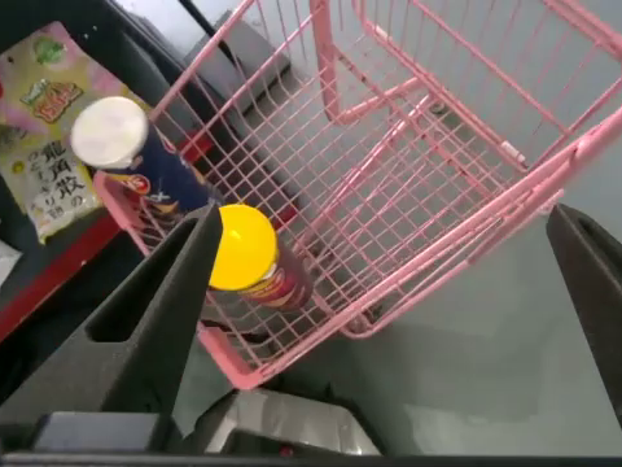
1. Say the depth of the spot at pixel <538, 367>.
Estimated at 37.9 inches.
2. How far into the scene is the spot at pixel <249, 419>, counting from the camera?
It's about 37.1 inches away.
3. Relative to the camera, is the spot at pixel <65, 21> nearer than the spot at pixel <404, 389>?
Yes.
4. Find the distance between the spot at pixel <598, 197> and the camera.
Its depth is about 40.4 inches.
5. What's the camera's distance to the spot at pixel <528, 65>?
Approximately 43.8 inches.
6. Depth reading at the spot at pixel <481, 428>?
38.4 inches.
